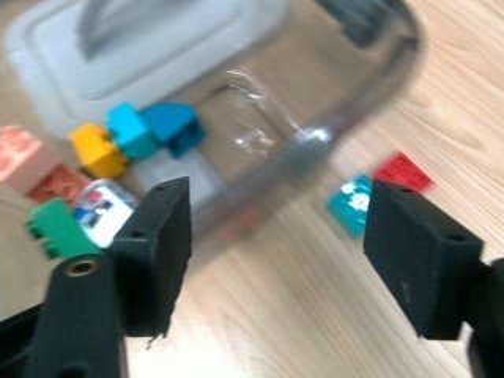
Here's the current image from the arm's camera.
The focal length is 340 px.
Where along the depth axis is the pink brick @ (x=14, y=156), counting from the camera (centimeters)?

20.3 centimeters

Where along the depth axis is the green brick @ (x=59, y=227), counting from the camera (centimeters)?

20.5 centimeters

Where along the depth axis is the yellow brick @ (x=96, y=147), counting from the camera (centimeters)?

23.9 centimeters

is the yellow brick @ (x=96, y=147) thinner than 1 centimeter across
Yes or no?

no

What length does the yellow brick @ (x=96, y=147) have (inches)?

1.7 inches

